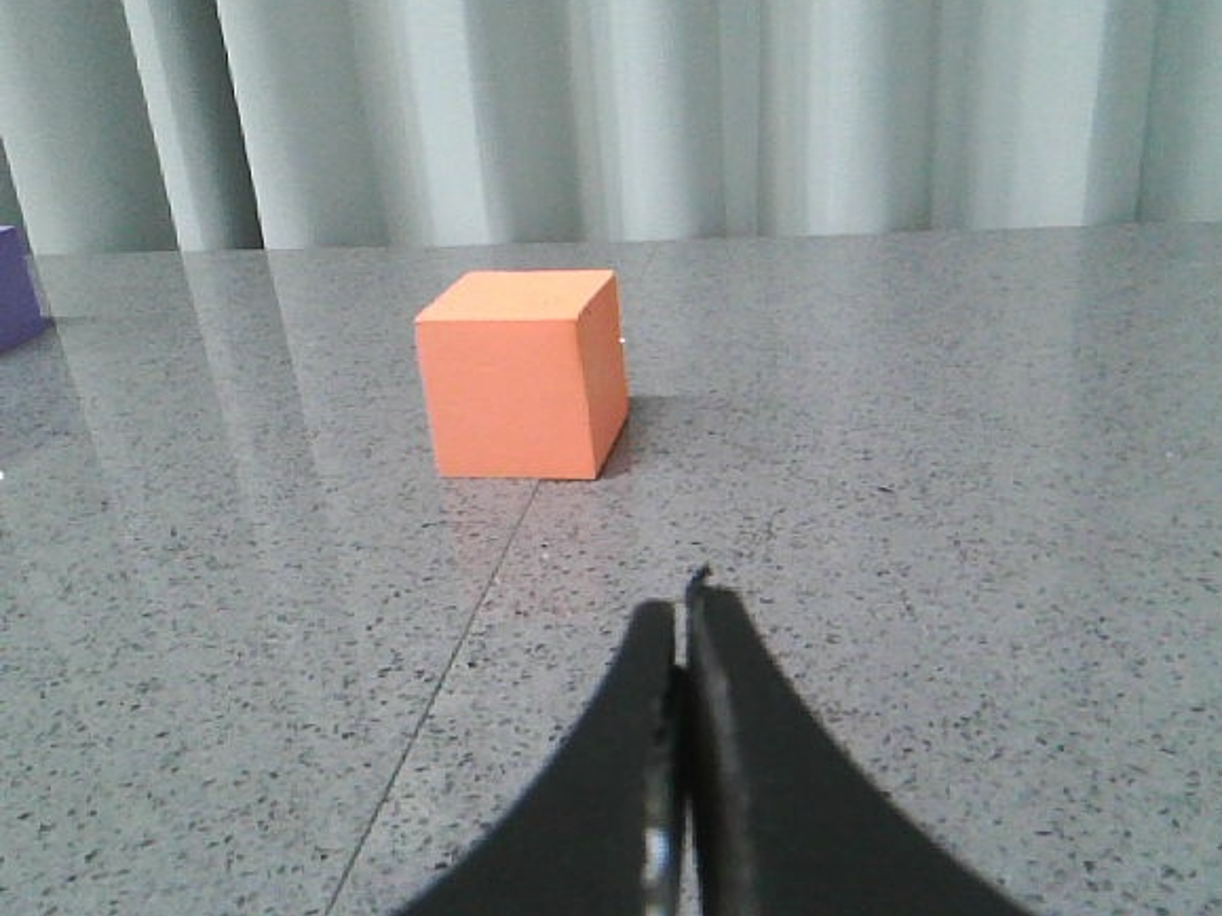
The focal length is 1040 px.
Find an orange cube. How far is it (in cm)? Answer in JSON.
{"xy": [518, 347], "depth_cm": 36.4}
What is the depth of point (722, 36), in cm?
66.9
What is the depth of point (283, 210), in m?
0.727
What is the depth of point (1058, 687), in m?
0.261
